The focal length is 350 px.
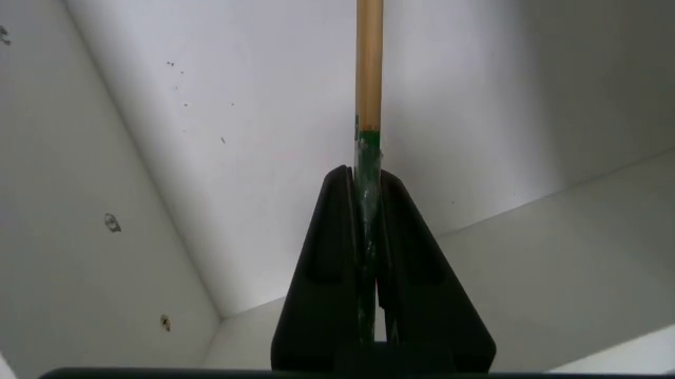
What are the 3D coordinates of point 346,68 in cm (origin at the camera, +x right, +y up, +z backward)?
(0.7, 7.8, -22.7)

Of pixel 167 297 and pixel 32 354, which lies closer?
pixel 32 354

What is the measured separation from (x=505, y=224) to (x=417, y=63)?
12.3cm

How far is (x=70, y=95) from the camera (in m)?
0.186

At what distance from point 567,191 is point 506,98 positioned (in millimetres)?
80

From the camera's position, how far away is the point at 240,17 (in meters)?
0.220

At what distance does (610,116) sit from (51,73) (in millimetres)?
344

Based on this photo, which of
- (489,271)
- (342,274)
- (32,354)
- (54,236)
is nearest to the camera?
(342,274)

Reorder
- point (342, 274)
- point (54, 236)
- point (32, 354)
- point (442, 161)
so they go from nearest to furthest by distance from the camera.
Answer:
point (342, 274)
point (32, 354)
point (54, 236)
point (442, 161)

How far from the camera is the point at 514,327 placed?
0.485 ft

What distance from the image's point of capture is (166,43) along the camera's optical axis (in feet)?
0.729

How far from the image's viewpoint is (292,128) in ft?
0.765

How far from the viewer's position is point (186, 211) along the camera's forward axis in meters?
0.242

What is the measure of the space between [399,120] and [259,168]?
10.1 centimetres

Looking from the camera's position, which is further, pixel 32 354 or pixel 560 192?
pixel 560 192

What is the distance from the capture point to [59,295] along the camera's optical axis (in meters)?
0.135

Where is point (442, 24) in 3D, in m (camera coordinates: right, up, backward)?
(0.069, 0.107, -0.224)

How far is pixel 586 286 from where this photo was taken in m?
0.156

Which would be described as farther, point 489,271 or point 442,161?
point 442,161

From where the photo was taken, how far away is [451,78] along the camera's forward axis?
0.755ft

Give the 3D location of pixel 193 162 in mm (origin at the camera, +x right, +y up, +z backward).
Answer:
(-98, 17, -237)

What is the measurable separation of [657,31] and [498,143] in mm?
127

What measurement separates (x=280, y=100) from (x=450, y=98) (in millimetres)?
115
